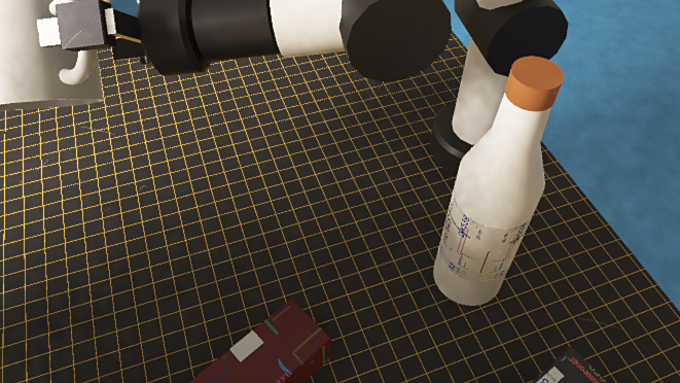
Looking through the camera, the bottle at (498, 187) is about 37.6 cm away.
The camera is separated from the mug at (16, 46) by 36.8 cm.
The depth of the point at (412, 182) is 57.4 cm.
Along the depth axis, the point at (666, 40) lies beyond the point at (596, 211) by 157.3 cm.
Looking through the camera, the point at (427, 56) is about 36.8 cm away.
